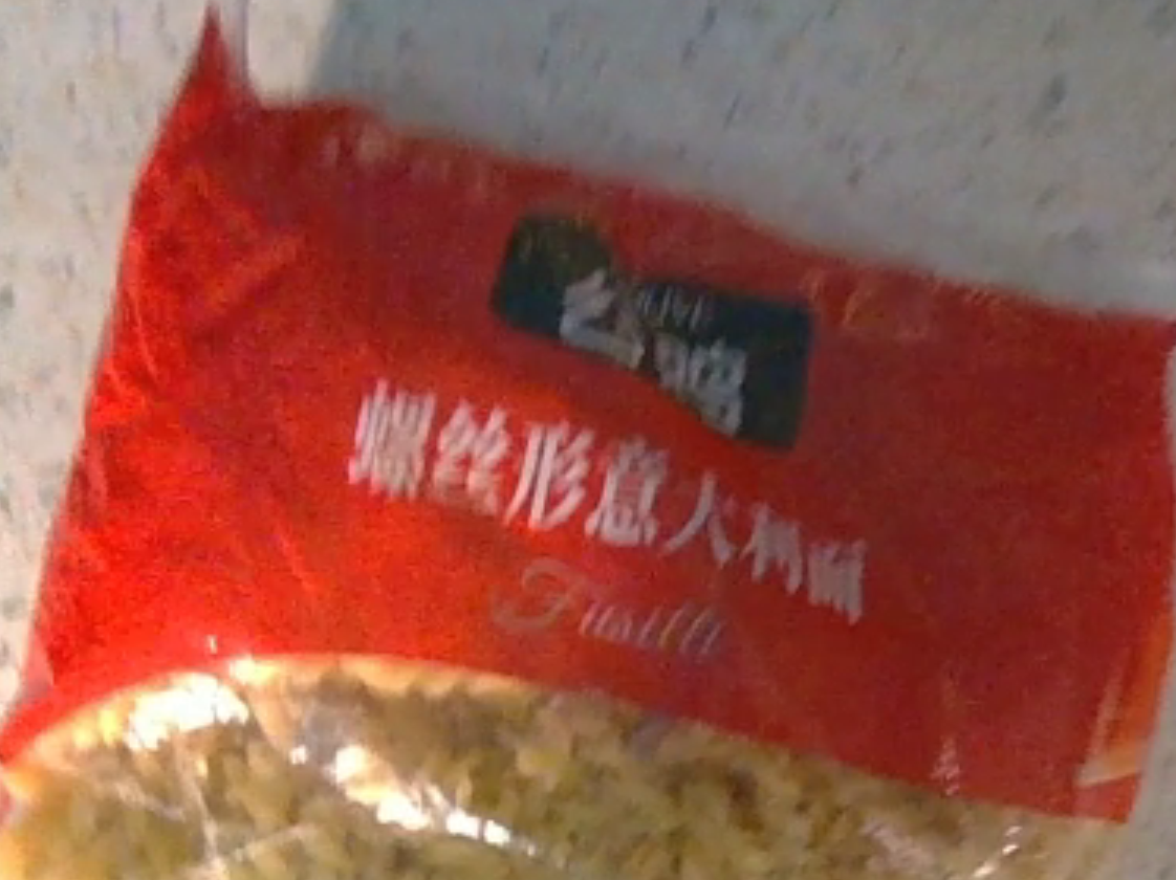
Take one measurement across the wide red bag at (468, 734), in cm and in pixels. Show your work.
Real size ~ 15.5 cm
Edges: (29, 659), (1108, 844)
Size in the image = sqrt((1108 - 29)**2 + (844 - 659)**2) = 1095 px
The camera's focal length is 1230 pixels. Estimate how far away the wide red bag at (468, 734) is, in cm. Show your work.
Distance = focal length * real size / size in the image = 1230 * 15.5 / 1095 = 17.4 cm
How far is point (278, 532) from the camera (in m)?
0.16
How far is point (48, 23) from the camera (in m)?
0.21
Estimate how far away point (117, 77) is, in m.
0.21
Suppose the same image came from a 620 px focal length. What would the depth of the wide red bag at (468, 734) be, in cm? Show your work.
Distance = focal length * real size / size in the image = 620 * 15.5 / 1095 = 8.8 cm
